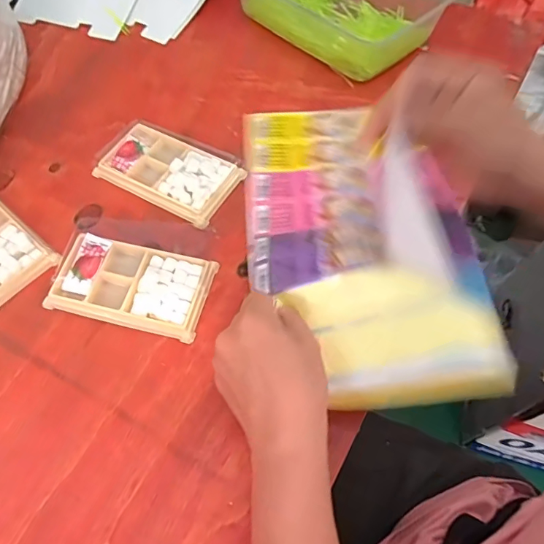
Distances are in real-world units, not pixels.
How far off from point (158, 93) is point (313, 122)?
181mm

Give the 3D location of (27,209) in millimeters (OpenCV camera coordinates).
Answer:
(-243, -61, 429)

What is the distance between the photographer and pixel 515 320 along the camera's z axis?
0.918 metres

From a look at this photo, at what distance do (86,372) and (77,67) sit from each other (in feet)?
1.286

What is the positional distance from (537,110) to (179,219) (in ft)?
2.835

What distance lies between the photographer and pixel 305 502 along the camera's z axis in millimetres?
248

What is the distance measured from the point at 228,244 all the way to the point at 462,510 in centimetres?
28.2

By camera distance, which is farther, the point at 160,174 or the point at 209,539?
the point at 160,174

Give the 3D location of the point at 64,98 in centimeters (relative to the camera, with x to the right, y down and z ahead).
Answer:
(-24.2, -20.1, 51.9)

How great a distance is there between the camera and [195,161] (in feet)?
1.471

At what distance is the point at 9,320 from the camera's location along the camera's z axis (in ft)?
1.202

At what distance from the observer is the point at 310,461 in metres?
0.257

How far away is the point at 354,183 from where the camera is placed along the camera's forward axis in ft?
1.461

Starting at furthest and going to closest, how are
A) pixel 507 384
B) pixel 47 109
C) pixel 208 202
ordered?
pixel 47 109 → pixel 208 202 → pixel 507 384

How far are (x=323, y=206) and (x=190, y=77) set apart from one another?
0.796ft

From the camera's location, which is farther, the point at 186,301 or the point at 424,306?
the point at 186,301

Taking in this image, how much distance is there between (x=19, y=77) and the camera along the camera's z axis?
1.664ft

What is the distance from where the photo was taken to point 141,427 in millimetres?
327

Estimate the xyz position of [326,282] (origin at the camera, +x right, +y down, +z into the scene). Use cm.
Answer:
(4.0, 0.9, 34.6)

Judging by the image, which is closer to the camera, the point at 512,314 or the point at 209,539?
the point at 209,539

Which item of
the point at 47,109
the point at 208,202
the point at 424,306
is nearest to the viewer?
the point at 424,306

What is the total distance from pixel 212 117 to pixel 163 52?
0.130 meters

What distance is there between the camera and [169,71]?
1.785ft
